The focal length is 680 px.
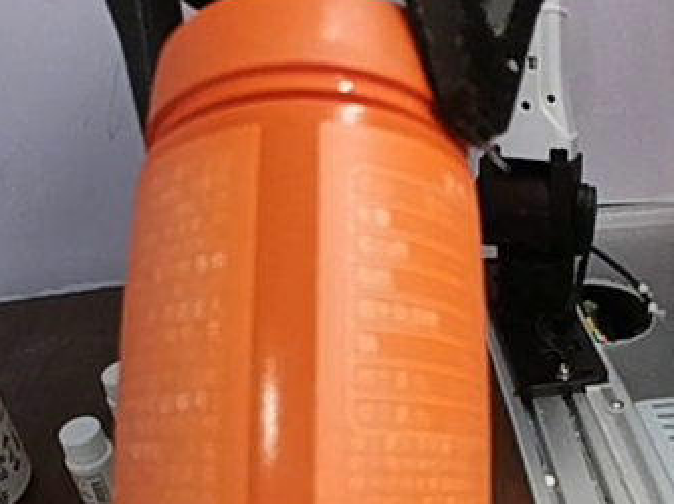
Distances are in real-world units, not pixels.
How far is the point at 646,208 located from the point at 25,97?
27.35 inches

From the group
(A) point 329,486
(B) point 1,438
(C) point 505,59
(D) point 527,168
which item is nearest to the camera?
(A) point 329,486

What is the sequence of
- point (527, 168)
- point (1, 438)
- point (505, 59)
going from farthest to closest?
point (527, 168)
point (1, 438)
point (505, 59)

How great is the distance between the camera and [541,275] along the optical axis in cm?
49.0

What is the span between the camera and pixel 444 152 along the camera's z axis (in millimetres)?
88

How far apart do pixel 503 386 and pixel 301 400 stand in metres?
0.434

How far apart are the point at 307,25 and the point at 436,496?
2.34 inches

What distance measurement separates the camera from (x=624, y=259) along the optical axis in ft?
2.032

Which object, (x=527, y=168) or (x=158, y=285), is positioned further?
(x=527, y=168)

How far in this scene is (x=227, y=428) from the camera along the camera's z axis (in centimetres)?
6.9

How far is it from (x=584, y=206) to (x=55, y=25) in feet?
1.783

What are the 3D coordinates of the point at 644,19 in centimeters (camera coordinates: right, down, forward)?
(32.5, -25.2, 64.7)

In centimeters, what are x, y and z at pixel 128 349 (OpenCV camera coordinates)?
(-2.6, 1.2, 8.2)

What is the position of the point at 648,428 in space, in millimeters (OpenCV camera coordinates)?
(212, 113, 415)

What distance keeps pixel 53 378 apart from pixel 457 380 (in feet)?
1.835

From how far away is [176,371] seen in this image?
7.4 centimetres

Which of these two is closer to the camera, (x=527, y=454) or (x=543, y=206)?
(x=527, y=454)

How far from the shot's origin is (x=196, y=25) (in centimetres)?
9.0

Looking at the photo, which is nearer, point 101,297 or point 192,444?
point 192,444

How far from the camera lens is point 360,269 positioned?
0.247ft

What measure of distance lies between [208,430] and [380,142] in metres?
0.039

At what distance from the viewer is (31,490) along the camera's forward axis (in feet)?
1.411

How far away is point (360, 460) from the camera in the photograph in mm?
68
